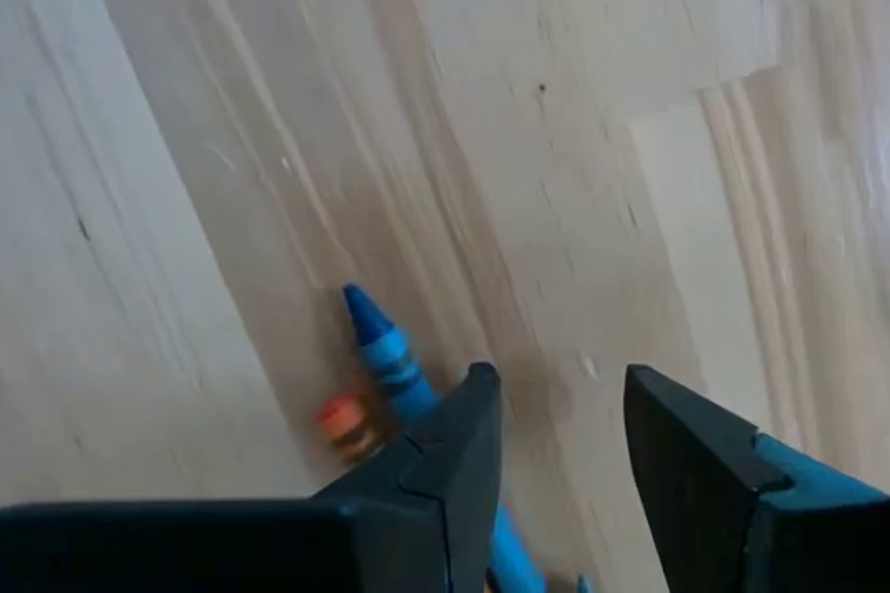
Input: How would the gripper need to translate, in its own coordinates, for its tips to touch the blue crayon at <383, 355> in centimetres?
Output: left: 3.8 centimetres, up: 0.7 centimetres and back: 0.0 centimetres
